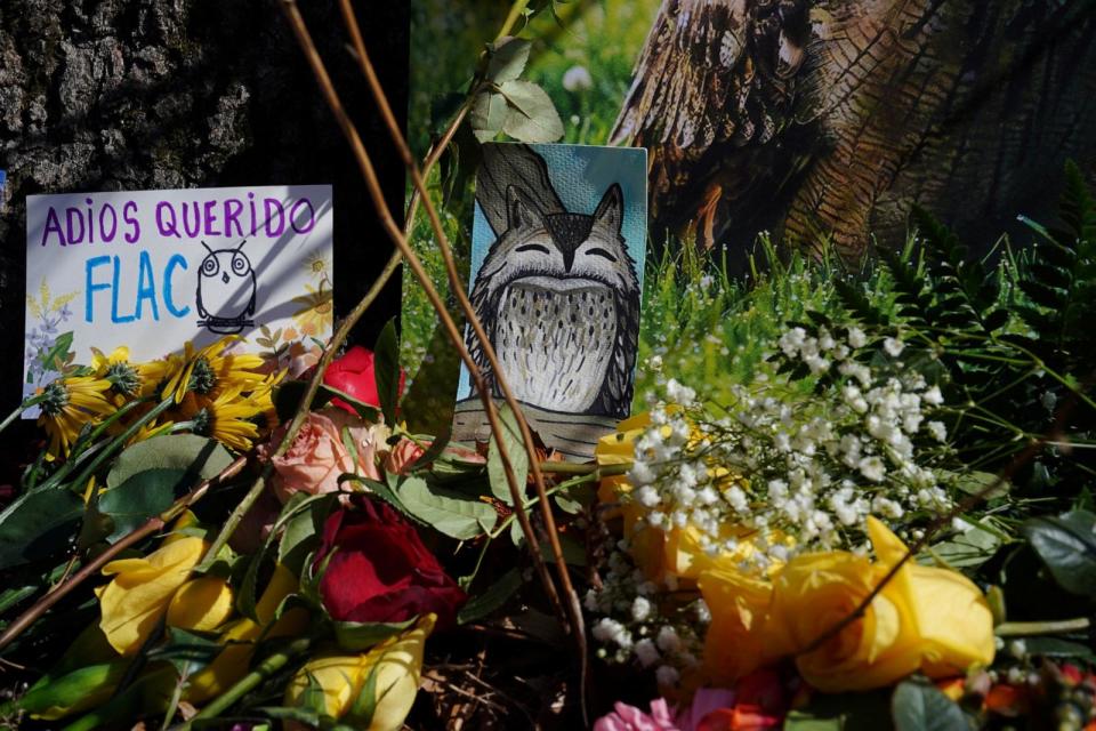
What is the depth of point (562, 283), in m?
0.83
